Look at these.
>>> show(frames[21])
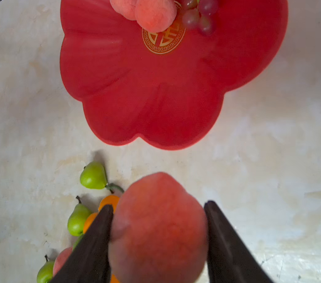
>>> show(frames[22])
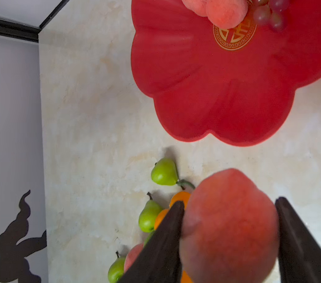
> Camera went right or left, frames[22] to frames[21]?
Right
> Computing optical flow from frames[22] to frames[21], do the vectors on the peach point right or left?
Left
